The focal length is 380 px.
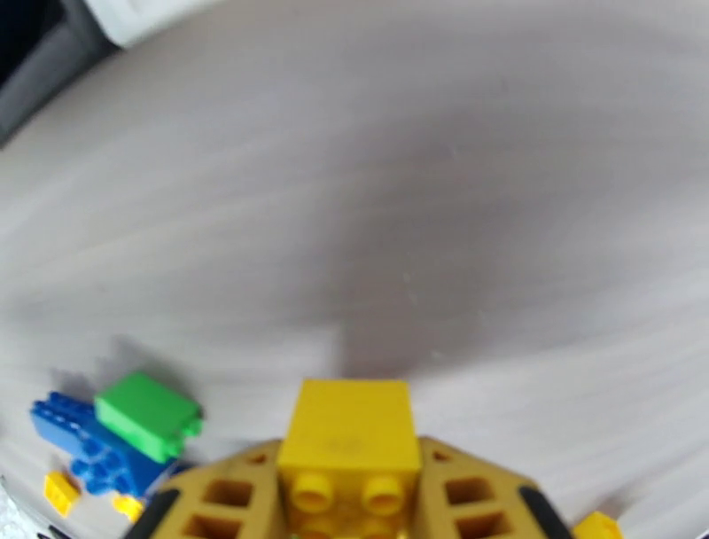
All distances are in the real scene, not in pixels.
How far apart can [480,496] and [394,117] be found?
11.0 cm

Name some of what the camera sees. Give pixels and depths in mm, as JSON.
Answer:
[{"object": "yellow lego", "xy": [350, 442], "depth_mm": 76}]

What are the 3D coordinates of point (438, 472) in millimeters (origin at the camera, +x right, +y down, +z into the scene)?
(19, 43, 71)

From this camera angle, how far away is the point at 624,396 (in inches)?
4.45

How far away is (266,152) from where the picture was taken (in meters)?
0.12

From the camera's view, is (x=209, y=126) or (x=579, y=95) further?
(x=209, y=126)

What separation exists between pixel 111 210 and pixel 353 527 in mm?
154

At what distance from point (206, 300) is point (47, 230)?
12.0 cm

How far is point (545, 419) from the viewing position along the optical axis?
4.77 inches

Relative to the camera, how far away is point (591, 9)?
0.284 ft

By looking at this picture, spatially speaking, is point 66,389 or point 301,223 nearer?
point 301,223

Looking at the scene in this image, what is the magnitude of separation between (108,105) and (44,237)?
8.7 centimetres

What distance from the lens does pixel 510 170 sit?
0.11 metres

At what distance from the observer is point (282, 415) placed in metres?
0.14

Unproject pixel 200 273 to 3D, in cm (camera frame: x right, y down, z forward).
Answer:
(-5.8, 0.0, 13.4)

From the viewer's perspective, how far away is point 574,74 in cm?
9.6

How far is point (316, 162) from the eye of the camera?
119 mm

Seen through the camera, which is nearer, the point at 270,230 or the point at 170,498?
the point at 170,498
